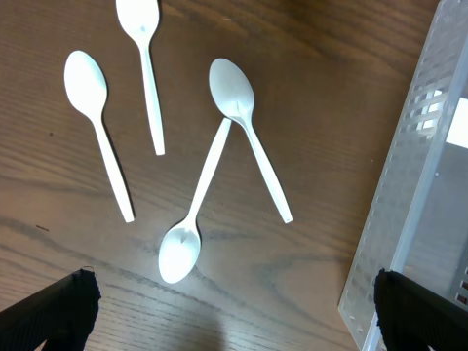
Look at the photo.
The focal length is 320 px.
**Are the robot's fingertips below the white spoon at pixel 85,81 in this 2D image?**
Yes.

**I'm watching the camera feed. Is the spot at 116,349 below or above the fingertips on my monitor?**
Below.

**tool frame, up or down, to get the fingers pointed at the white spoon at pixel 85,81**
Up.

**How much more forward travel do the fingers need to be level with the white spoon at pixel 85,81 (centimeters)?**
23.0 centimeters.

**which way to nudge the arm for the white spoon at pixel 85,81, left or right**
Left.

